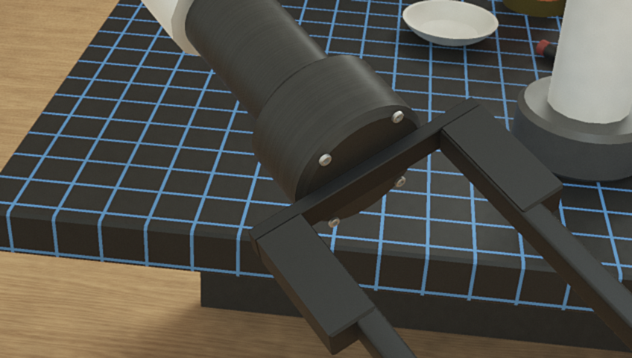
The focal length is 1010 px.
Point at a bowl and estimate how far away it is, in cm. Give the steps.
Pixel: (449, 22)
Opposite edges: (406, 23), (497, 23)
Size in pixels = 497 - 406 = 91 px
True size ≈ 7.5 cm
Depth = focal length × true size / size in pixels = 1010 × 7.5 / 91 = 83.2 cm
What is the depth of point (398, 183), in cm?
42.7
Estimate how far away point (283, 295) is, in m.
1.480
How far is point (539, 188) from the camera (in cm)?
38.4
